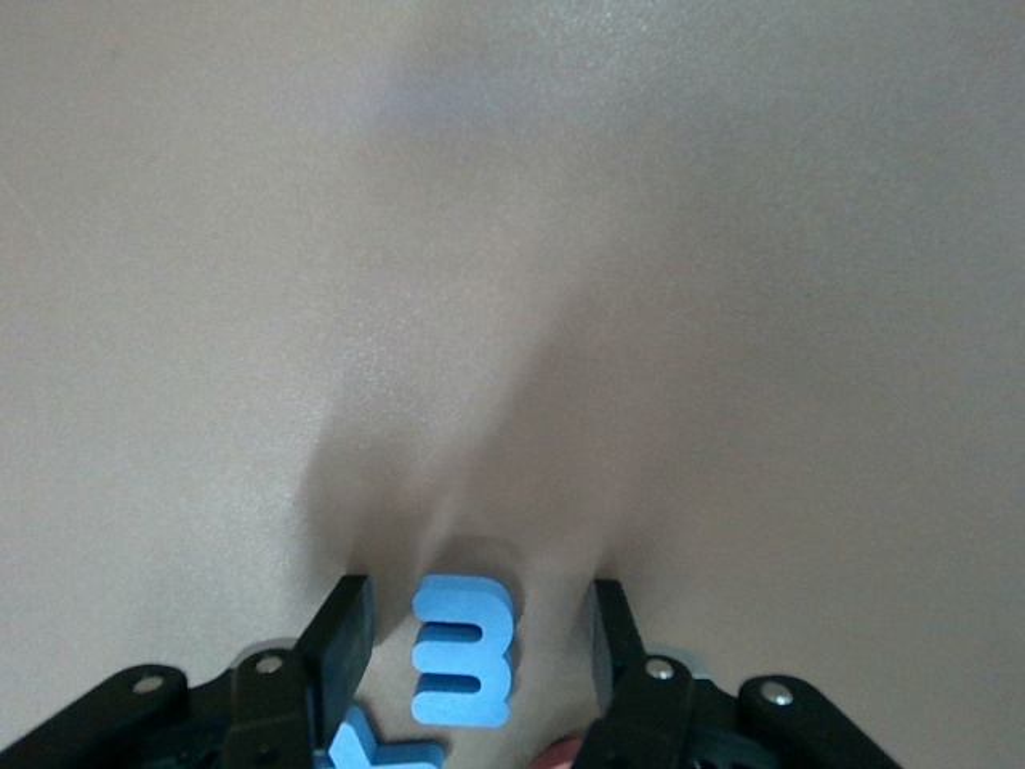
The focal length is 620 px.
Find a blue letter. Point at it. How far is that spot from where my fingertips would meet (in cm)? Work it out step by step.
Where the fingertips would meet: at (478, 626), depth ≈ 16.4 cm
Blue letter: at (462, 649), depth ≈ 14.8 cm
Ahead = object depth - fingertip depth = 14.8 - 16.4 = -1.6 cm
Right of the fingertips ≈ -0.3 cm
Down from the fingertips ≈ 0.0 cm
Straight-line distance = sqrt(ahead^2 + right^2 + down^2) = sqrt((-1.6)^2 + (-0.3)^2 + 0.0^2) = 1.6 cm
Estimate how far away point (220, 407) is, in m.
0.146
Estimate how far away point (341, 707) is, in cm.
13.5
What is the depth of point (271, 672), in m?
0.111
